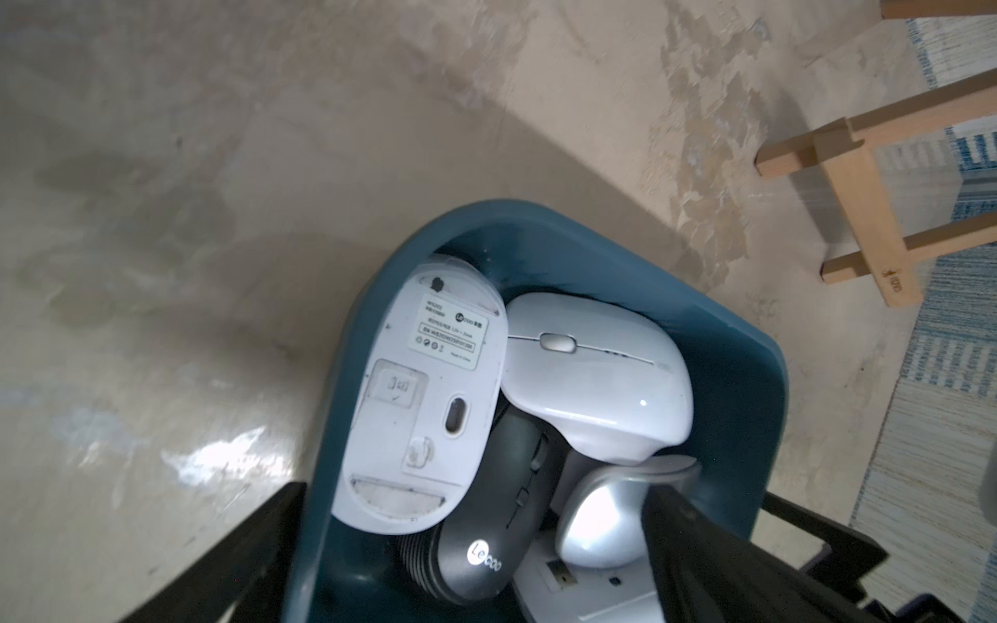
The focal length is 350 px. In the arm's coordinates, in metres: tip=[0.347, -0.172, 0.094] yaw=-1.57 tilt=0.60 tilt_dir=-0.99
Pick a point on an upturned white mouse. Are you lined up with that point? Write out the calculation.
Upturned white mouse: at (426, 398)
Going straight down, the gripper lands at: (443, 451)
Error right in the picture ≈ -0.004 m
Error up in the picture ≈ 0.018 m
Picture right, in the arm's axes = (cos(yaw), sin(yaw)) = (cos(-1.57), sin(-1.57)) = (0.001, -1.000)
Picture up, in the arm's axes = (-sin(yaw), cos(yaw)) = (1.000, 0.001)
Move = error right × picture right + error up × picture up = -0.004 × (0.001, -1.000) + 0.018 × (1.000, 0.001) = (0.018, 0.004) m
Target = tip + move = (0.347, -0.172) + (0.018, 0.004) = (0.365, -0.168) m
Distance to move = √(0.018² + 0.004²) = 0.018 m
Lined up (within 0.02 m)? 0.018 < 0.02, so yes
